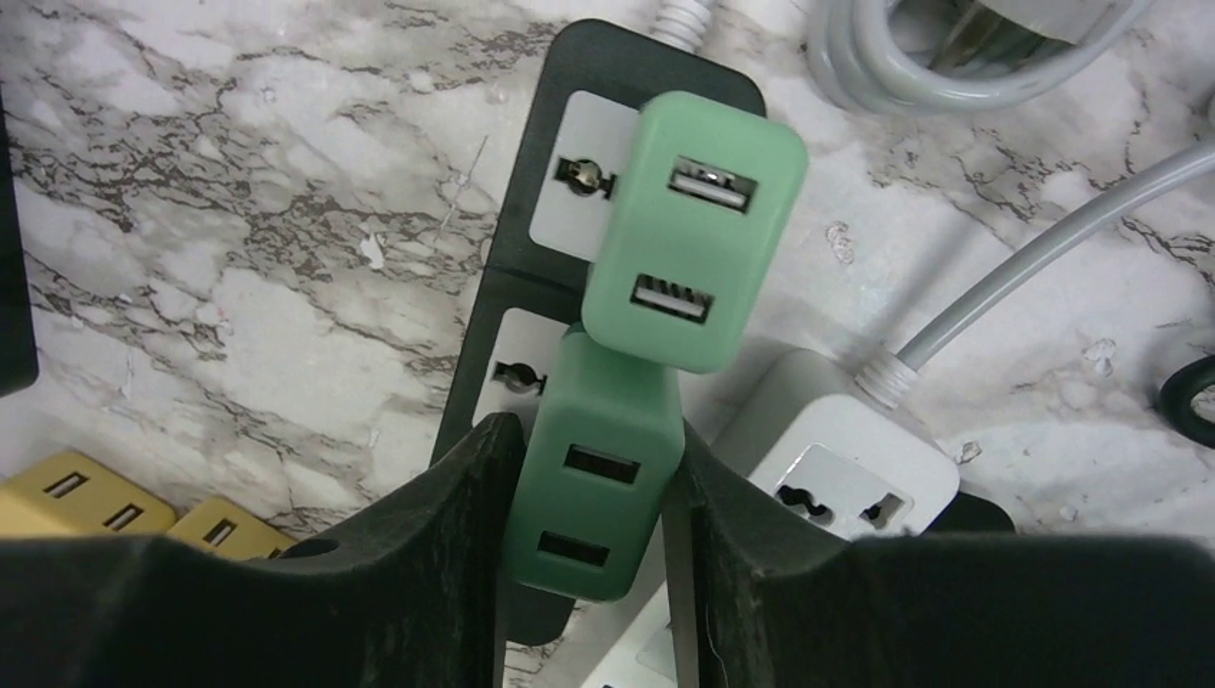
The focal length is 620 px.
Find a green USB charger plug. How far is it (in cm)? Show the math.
Location: (707, 189)
Edge pixels: (646, 358), (735, 109)
Span in pixels = sqrt((735 - 646)^2 + (358 - 109)^2) = 264 px
Real span ≈ 4.4 cm
Depth = focal length * real span / span in pixels = 620 * 4.4 / 264 = 10.3 cm
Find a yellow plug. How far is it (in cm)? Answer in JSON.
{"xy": [65, 498], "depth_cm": 17.7}
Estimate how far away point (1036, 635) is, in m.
0.031
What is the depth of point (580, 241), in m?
0.143
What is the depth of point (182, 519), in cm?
18.2
